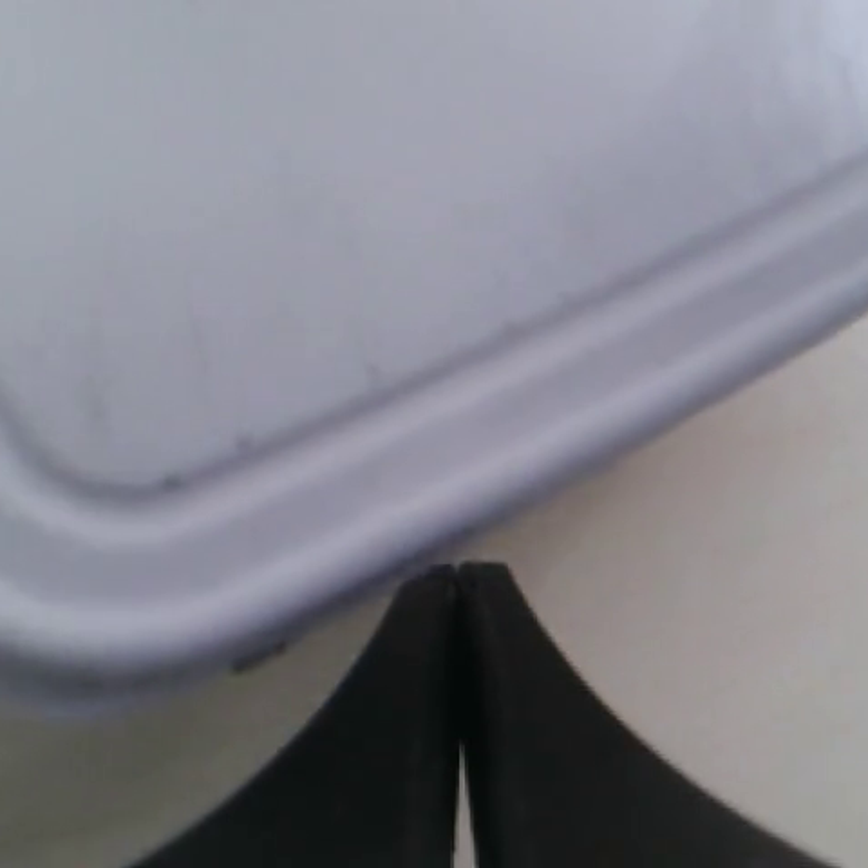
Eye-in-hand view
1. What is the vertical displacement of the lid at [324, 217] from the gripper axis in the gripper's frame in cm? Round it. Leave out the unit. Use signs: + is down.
-6
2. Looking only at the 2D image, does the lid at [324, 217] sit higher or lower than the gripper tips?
higher
